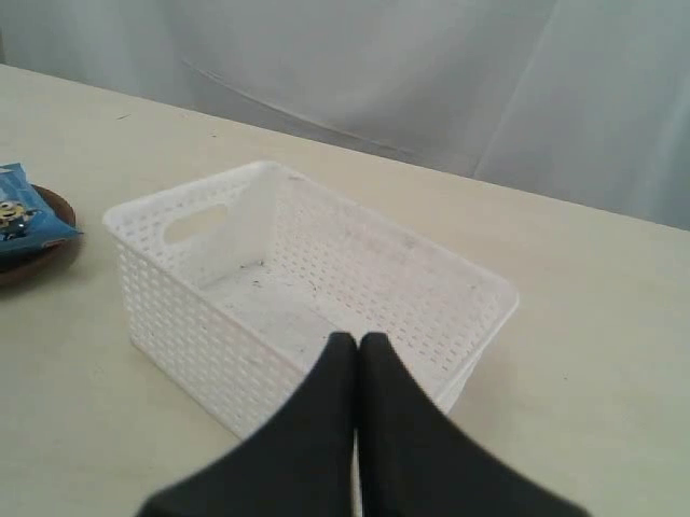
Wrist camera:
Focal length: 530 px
**In three-dimensional space, how far apart are the spot at (x=617, y=500) and the spot at (x=122, y=441) (mm)?**
296

**In three-dimensional space, how far apart are the spot at (x=74, y=366) and the spot at (x=442, y=243) (mm)?**
352

**In three-dimensional space, how far apart are the spot at (x=446, y=54) and the spot at (x=610, y=499) (mm)?**
784

**Where along the depth axis is the spot at (x=442, y=243), counting from the camera (mm)?**
546

**What's the z-distance of the spot at (x=122, y=441) from the camera (mm)?**
295

**Checking: how far is the spot at (x=610, y=499) from my camera right now (mm)?**
329

